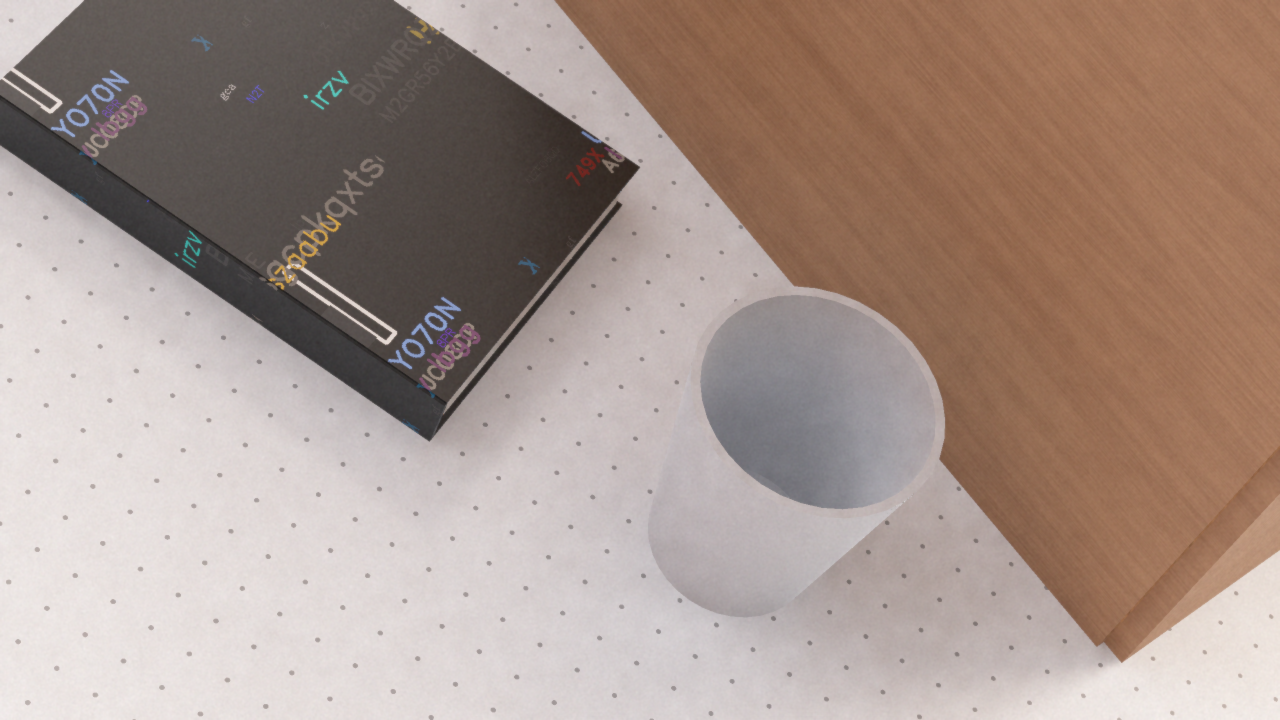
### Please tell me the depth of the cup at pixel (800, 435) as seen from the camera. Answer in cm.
About 93.3cm.

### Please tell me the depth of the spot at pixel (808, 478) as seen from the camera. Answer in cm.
About 94.0cm.

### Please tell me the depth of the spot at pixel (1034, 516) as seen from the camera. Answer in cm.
About 95.2cm.

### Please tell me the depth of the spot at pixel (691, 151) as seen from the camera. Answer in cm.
About 101.3cm.

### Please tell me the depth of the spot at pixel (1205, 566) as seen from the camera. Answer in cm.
About 90.3cm.

